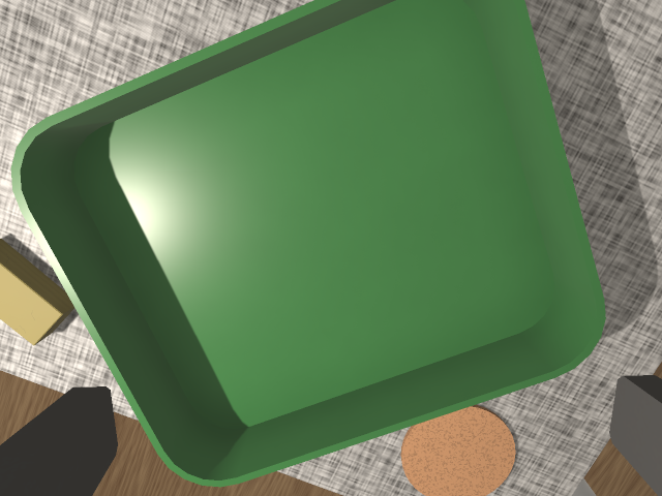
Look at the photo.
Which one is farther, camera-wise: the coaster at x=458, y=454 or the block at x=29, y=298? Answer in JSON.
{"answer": "coaster"}
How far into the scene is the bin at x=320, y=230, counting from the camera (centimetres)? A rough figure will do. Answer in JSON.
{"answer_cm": 32}
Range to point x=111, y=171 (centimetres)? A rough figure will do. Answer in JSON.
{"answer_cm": 31}
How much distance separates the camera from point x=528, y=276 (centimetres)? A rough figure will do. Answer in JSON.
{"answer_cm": 33}
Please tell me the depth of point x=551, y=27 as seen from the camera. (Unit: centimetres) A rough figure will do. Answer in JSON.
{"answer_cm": 29}
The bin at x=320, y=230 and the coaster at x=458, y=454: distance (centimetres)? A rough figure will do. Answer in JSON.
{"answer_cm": 21}
